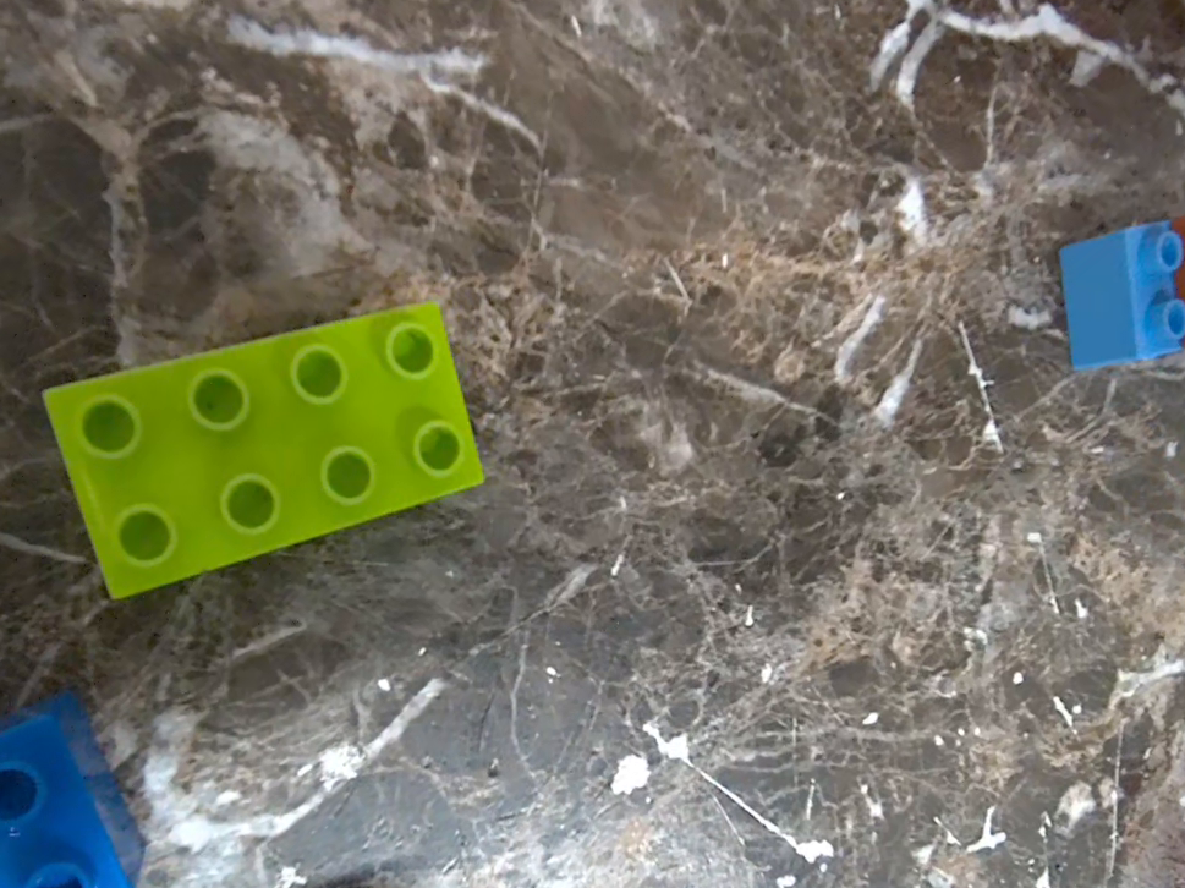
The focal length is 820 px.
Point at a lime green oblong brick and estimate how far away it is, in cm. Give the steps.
Location: (240, 449)
Edge pixels: (76, 496), (458, 378)
Apparent size = √((458 - 76)² + (496 - 378)²) = 400 px
True size ≈ 6.3 cm
Distance from the camera = focal length × true size / apparent size = 820 × 6.3 / 400 = 12.9 cm
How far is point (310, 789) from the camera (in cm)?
16.0
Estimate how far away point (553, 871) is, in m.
0.179
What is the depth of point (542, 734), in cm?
17.7
